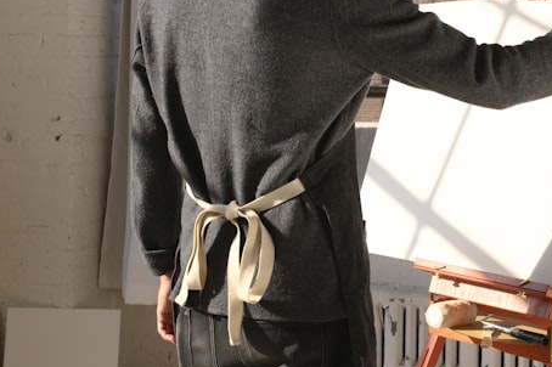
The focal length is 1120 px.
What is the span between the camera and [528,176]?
7.30ft

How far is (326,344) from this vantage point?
1.65m

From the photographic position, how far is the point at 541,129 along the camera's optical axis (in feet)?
7.33

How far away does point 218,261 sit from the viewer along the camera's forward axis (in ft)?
5.63

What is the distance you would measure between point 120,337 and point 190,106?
2.23 metres

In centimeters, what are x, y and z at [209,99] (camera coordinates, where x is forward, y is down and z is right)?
(165, -12, -10)

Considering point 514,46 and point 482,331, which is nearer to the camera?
point 514,46

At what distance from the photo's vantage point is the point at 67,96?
359 centimetres

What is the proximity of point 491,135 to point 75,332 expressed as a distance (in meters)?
1.80

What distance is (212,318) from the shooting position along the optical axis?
5.66ft

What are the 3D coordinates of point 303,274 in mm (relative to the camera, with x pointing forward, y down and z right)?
(1642, 133, 40)

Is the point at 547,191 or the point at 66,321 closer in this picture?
the point at 547,191

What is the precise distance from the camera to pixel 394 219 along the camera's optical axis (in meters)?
2.41

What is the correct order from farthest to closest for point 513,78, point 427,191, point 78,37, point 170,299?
point 78,37, point 427,191, point 170,299, point 513,78

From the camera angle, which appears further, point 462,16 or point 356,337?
point 462,16

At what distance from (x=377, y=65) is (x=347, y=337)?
1.35 ft

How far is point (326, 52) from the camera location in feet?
5.15

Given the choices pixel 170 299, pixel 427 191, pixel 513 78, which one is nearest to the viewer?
pixel 513 78

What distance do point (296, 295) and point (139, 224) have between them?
1.41 ft

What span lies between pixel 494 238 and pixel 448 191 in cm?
17

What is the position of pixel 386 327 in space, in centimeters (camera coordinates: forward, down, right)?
(334, 43, 33)

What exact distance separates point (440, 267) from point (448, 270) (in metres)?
0.02

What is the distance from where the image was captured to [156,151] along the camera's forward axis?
6.22 feet
